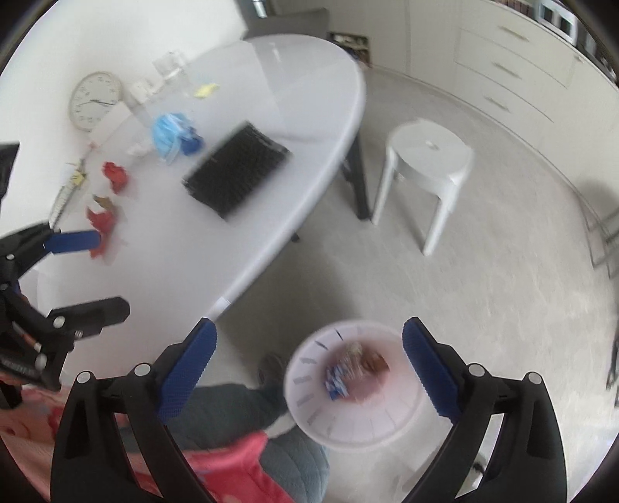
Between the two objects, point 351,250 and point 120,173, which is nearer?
point 120,173

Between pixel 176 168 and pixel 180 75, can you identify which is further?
pixel 180 75

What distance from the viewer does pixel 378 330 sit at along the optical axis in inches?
16.68

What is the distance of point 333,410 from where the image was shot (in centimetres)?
47.6

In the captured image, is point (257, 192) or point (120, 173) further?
point (120, 173)

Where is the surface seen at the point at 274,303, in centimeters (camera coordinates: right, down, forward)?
(-14.4, 20.7, 101.8)

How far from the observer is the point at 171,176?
342mm

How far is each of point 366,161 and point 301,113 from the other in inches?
38.86

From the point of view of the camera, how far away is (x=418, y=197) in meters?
1.066

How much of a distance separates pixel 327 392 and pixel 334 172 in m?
0.525

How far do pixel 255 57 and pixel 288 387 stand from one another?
0.843 m

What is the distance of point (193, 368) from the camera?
84mm

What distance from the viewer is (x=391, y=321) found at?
88.7 cm

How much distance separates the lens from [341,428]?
397 millimetres

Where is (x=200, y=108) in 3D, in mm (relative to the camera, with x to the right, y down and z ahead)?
(-243, -333, 428)

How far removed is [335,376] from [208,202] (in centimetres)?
51.3

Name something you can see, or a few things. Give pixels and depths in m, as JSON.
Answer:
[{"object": "white trash bin", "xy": [348, 410], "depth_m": 0.489}, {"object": "white table", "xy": [270, 128], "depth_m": 0.329}, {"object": "black ridged mat", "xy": [236, 171], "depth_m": 0.273}, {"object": "white stool", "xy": [425, 162], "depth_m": 0.627}, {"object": "yellow scrap", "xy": [204, 89], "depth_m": 0.440}, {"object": "blue face mask", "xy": [168, 133], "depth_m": 0.351}]

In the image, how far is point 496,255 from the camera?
87.1cm
